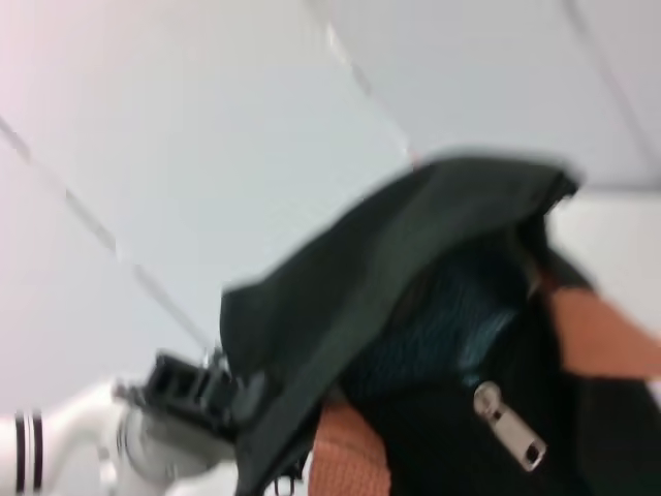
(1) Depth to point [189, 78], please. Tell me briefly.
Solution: In this image, the depth of point [189, 78] is roughly 82.1 cm.
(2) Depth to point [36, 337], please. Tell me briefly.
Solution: In this image, the depth of point [36, 337] is roughly 78.6 cm.
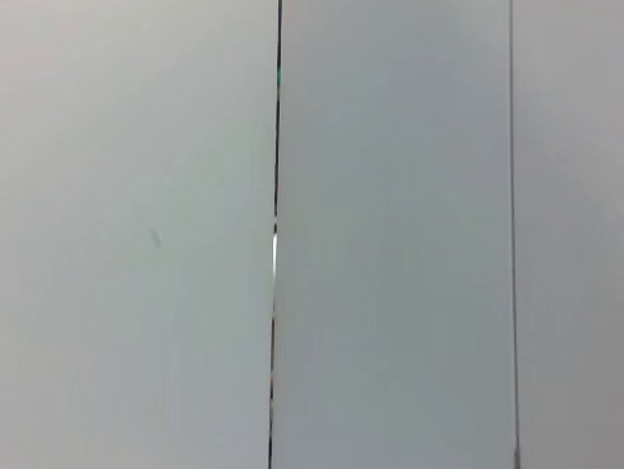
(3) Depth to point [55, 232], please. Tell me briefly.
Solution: In this image, the depth of point [55, 232] is roughly 87.2 cm.
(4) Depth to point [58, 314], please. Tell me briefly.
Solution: In this image, the depth of point [58, 314] is roughly 86.6 cm.
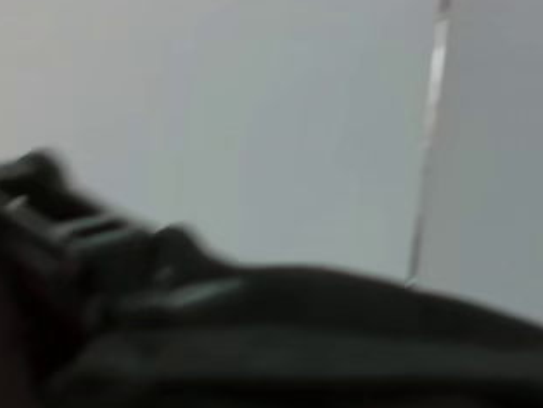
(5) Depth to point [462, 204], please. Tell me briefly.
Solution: In this image, the depth of point [462, 204] is roughly 84.4 cm.
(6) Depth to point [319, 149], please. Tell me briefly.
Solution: In this image, the depth of point [319, 149] is roughly 86.4 cm.
